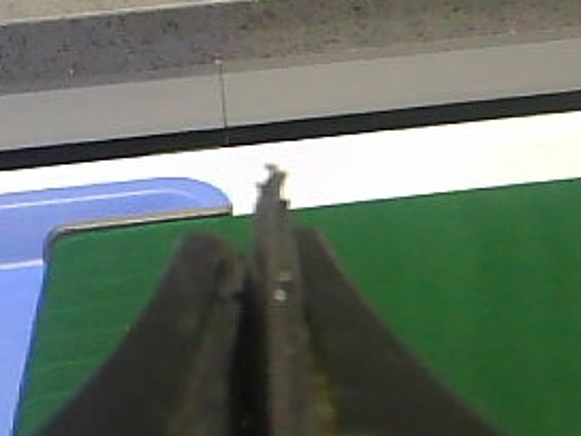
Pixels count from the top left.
Input: Say the depth of pixel (291, 300). Measure in cm. Leave out the unit.
Output: 9.6
Input: Which of these two is further from the camera: pixel (86, 246), pixel (257, 315)?
Output: pixel (86, 246)
Input: Is pixel (167, 323) set back farther from the camera than pixel (334, 58)?
Output: no
